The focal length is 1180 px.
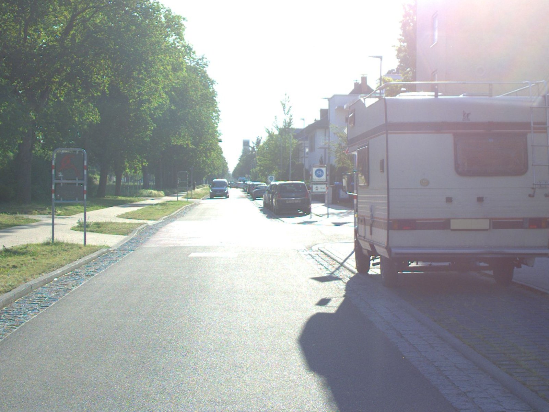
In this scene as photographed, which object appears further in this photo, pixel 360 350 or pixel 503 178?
pixel 503 178

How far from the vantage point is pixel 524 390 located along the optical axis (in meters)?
8.96

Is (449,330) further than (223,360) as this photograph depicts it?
Yes

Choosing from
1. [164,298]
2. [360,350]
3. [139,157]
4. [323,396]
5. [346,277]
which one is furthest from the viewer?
[139,157]

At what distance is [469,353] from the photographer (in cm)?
1078

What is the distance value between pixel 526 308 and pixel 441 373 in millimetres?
4627

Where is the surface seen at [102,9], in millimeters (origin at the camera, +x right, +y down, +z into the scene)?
(-7223, -8198, 49205)

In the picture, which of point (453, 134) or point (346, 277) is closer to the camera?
point (453, 134)

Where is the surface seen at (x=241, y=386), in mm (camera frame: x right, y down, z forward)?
(-248, 1345, 8814)

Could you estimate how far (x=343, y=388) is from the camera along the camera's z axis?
8868 mm

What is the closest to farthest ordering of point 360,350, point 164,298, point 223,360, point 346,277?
1. point 223,360
2. point 360,350
3. point 164,298
4. point 346,277

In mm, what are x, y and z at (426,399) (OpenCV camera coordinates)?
(1124, 1419, 8706)

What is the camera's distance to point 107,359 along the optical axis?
1013 cm

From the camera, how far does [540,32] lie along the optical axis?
52257 millimetres

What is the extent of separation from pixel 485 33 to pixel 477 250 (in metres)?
38.6

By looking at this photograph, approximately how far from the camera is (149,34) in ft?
159

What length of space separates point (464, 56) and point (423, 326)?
40.8 meters

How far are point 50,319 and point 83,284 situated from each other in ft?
14.7

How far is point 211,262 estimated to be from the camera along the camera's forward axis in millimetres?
22407

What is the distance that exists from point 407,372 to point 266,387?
1.50 metres

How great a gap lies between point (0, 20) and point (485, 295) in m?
33.2

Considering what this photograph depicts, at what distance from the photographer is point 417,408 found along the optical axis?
8.21m

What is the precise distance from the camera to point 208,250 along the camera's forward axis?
26.0 m
